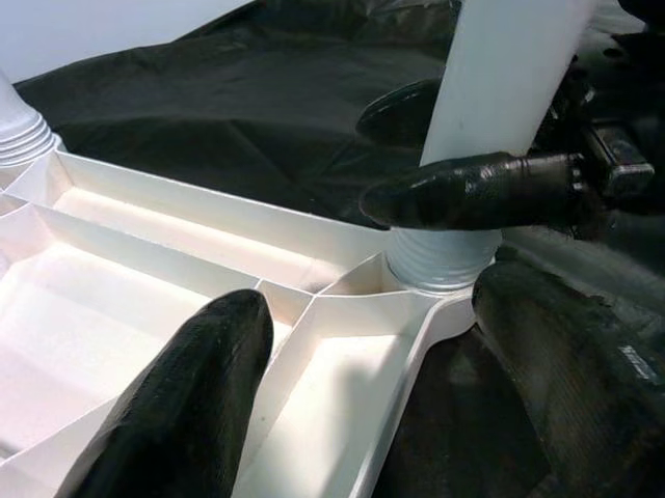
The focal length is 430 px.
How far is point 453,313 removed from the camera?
0.673 ft

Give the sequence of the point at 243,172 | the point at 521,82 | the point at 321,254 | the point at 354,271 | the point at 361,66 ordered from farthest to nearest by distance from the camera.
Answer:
the point at 361,66 > the point at 243,172 > the point at 321,254 > the point at 354,271 > the point at 521,82

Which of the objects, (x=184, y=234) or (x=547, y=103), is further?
(x=184, y=234)

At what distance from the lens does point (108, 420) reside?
0.059 m

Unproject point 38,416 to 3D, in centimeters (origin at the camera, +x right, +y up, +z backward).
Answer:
(-13.6, -7.7, -19.2)

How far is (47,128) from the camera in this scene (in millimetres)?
320

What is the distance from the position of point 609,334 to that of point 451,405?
0.143 m

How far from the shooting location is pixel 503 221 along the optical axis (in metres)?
0.147

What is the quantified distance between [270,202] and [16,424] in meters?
0.187

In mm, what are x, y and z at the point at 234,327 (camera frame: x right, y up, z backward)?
(-19, -15, -79)

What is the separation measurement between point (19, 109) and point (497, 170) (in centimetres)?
33.0

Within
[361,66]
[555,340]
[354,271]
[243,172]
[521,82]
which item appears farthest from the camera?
[361,66]

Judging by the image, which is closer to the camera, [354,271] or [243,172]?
[354,271]

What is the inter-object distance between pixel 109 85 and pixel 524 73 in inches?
17.16

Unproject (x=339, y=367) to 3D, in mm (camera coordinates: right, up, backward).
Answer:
(2, -57, -204)

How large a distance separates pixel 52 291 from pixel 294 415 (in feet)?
0.549

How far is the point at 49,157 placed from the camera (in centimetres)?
29.7

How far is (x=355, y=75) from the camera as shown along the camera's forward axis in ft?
1.403

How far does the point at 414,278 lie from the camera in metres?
0.206

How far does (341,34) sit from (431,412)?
17.83 inches

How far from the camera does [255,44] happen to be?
0.497 m

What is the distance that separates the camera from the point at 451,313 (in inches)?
8.05
